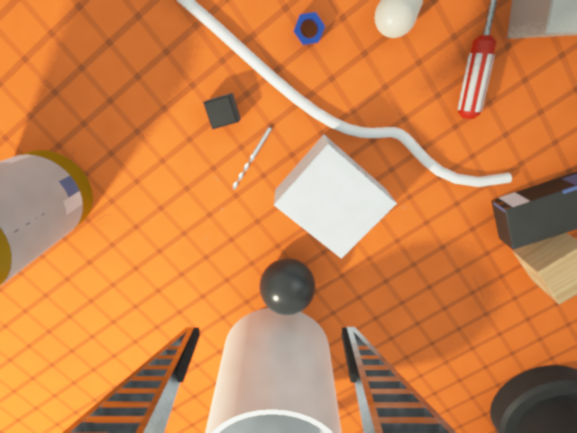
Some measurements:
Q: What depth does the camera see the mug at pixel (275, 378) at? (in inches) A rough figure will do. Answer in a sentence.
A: It's about 9 inches away.
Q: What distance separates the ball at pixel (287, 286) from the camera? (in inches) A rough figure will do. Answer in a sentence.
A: I'd say 10 inches.
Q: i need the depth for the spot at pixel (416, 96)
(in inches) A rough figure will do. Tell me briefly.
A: Close to 10 inches.
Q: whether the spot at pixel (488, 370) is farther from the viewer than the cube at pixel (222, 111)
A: yes
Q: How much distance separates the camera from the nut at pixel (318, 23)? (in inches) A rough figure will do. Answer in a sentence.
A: The nut at pixel (318, 23) sits about 9 inches away.
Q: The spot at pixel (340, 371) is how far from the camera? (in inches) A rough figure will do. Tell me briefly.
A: Looks like 13 inches.
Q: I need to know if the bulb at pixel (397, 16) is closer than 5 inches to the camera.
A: no
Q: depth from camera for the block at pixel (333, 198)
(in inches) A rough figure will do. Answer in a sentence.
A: Its depth is about 9 inches.
